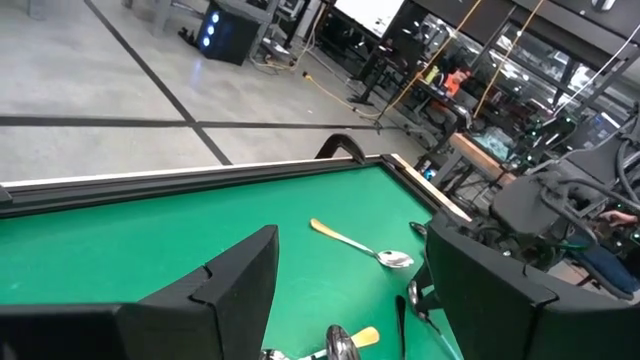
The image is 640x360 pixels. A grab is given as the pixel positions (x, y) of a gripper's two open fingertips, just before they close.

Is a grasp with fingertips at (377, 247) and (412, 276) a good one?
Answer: No

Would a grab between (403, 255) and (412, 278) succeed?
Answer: No

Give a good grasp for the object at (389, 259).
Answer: [[388, 245], [402, 279]]

